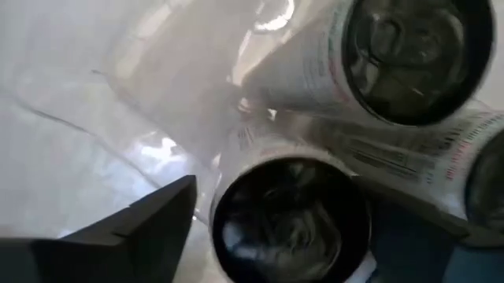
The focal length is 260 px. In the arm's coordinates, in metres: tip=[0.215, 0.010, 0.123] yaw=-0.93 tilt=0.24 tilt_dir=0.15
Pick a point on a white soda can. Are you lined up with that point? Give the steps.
White soda can: pixel (438, 162)
Going straight down, the gripper lands at: (249, 145)
Offset right in the picture ≈ 0.063 m
Offset up in the picture ≈ 0.013 m, after correcting for the viewing angle (in raw pixels, the point is below the landing spot)
Picture right, in the arm's axes = (cos(yaw), sin(yaw)) = (cos(-0.93), sin(-0.93)) = (0.598, -0.802)
Picture up, in the arm's axes = (-sin(yaw), cos(yaw)) = (0.802, 0.598)
Move = offset right · picture right + offset up · picture up = 0.063 · (0.598, -0.802) + 0.013 · (0.802, 0.598) = (0.048, -0.043) m
Target = tip + move = (0.215, 0.010) + (0.048, -0.043) = (0.263, -0.033) m
Distance to move = √(0.048² + (-0.043)²) = 0.064 m
Lined up (within 0.02 m)? 0.064 ≥ 0.02, so no
